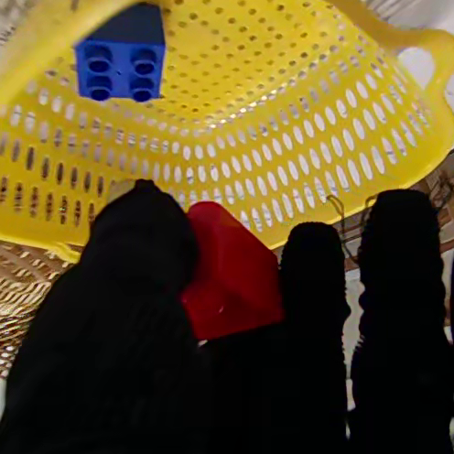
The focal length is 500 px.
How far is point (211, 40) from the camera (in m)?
0.210
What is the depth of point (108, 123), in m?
0.231
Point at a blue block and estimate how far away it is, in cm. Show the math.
Pixel: (123, 48)
Edge pixels: (76, 58), (164, 50)
Apparent size = sqrt((164 - 76)^2 + (58 - 50)^2) = 88 px
Physical size: about 3.1 cm
Distance from the camera = focal length * physical size / apparent size = 500 * 3.1 / 88 = 17.6 cm
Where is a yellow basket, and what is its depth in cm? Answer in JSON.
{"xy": [294, 120], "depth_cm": 25.1}
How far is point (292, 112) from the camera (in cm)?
25.0
